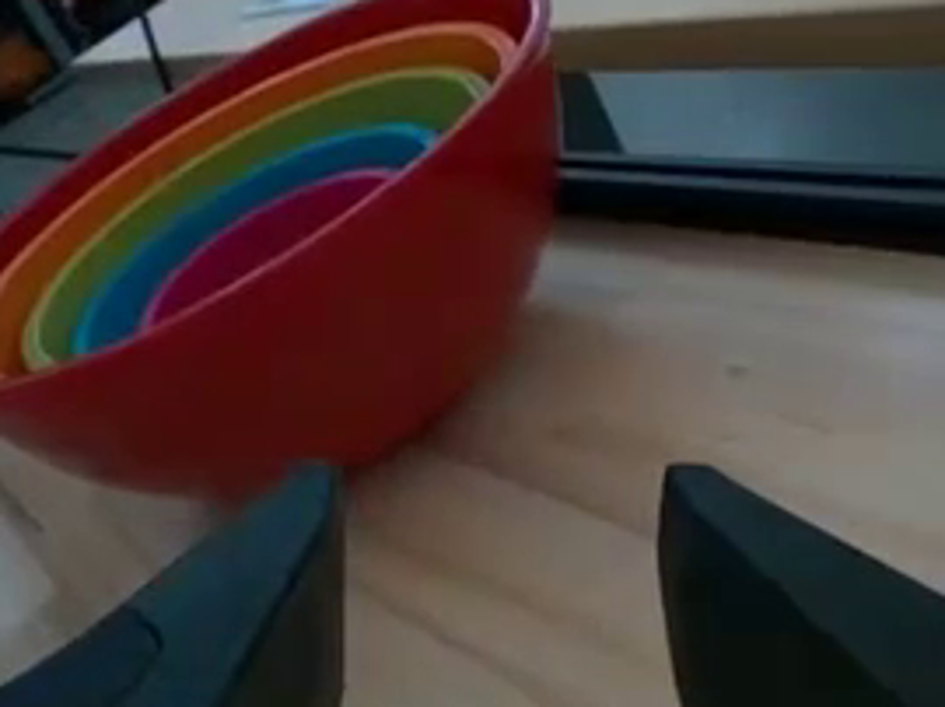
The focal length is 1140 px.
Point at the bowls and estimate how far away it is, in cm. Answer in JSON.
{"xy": [281, 281], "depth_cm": 30.5}
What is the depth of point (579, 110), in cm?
56.5
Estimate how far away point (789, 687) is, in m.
0.078
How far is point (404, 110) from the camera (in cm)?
45.6
